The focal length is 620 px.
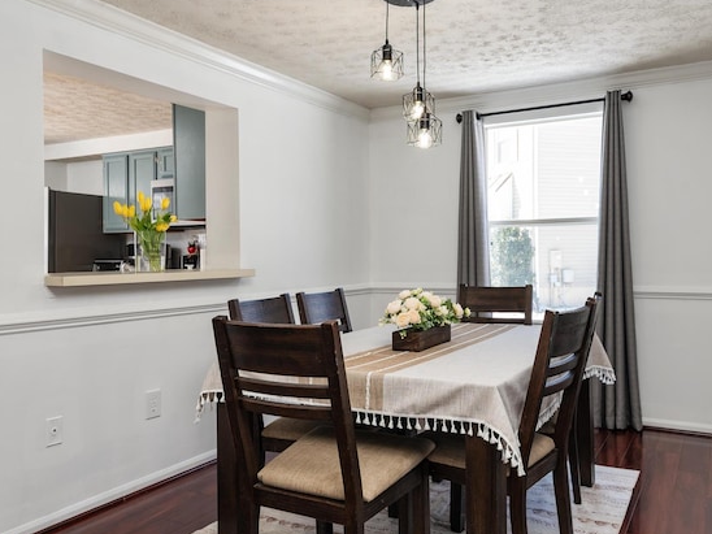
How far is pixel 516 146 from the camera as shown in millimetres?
4618

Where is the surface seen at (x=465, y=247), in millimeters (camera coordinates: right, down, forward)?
(817, -145, 4593)

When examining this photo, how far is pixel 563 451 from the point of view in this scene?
2.30m

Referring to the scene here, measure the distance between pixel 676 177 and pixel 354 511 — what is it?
10.9ft

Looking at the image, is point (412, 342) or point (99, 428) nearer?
point (412, 342)

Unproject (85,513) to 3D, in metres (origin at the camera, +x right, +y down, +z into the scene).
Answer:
(-1.22, 1.12, 2.84)

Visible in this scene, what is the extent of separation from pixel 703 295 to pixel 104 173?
5.35m

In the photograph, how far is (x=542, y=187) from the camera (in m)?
4.53

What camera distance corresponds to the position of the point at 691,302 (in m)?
3.94

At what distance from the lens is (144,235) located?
326cm

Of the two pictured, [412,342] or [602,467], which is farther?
[602,467]

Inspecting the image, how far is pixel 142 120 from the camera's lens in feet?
17.9

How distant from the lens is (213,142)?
12.4ft

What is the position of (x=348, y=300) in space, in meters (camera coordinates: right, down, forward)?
(-0.05, 0.26, 4.82)

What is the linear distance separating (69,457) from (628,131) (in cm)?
380

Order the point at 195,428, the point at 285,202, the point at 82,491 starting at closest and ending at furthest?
1. the point at 82,491
2. the point at 195,428
3. the point at 285,202

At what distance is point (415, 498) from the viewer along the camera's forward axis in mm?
2043

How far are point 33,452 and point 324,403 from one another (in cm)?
140

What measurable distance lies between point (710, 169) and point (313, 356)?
3.35 meters

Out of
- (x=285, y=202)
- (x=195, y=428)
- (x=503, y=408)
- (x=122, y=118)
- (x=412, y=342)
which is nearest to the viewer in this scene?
(x=503, y=408)

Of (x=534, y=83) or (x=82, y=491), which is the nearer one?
(x=82, y=491)

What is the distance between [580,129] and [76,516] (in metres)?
3.86

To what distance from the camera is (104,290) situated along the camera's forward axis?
2.95 m
